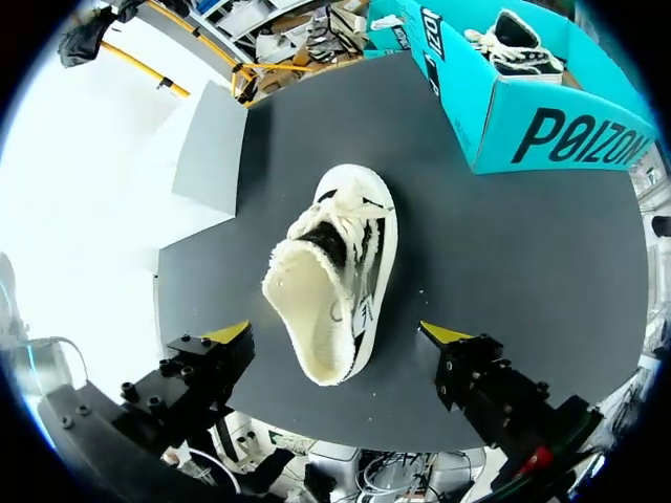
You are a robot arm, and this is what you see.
Query: Can you tell me which is farther away, the point at 350,139 or the point at 399,228?
1) the point at 350,139
2) the point at 399,228
Result: 1
Query: Give me the range from the camera to the point at 258,257.
1) 60.9 cm
2) 33.7 cm
3) 18.7 cm
Result: 2
Query: What's the depth to the point at 326,356?
1) 13.2 cm
2) 7.2 cm
3) 24.2 cm
4) 44.3 cm
Result: 3
Query: Is the point at 173,292 more in the foreground than the point at 430,104?
1) Yes
2) No
Result: 2
Query: Can you tell how far the point at 309,385 is from the camera?
1) 27.2 cm
2) 284.8 cm
3) 59.5 cm
4) 130.1 cm
Result: 1
